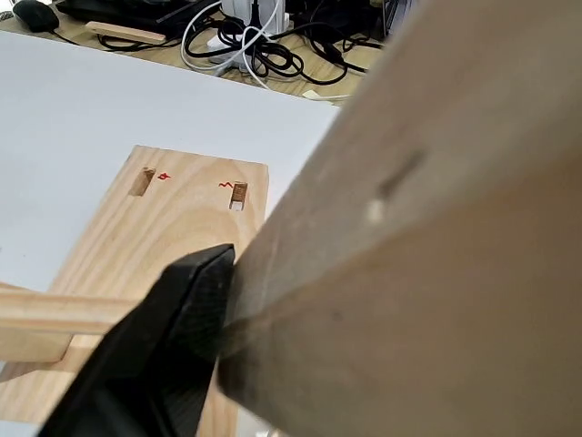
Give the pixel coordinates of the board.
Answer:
(136,237)

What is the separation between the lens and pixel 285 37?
453mm

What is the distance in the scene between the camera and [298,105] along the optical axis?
350 millimetres

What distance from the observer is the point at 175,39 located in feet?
1.38

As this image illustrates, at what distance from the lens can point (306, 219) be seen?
0.07 meters

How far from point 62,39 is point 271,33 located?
12.40 inches

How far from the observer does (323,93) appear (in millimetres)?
375

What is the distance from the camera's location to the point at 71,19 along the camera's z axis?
441 mm

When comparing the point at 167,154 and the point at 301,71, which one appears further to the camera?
the point at 301,71

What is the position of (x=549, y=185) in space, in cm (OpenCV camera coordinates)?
(3.2, -0.6, 3.4)

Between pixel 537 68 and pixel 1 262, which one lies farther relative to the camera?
pixel 1 262

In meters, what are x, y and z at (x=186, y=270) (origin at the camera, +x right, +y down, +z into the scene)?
(-0.027, 0.010, 0.073)

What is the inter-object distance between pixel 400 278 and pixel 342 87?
40.2 cm

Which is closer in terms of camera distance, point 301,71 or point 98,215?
point 98,215

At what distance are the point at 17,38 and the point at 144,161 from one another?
1.281 feet

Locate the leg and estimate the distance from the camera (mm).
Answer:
(436, 228), 43 mm

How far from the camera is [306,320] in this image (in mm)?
61

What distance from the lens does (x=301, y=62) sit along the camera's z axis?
1.375 ft

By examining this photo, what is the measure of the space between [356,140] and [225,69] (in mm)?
405
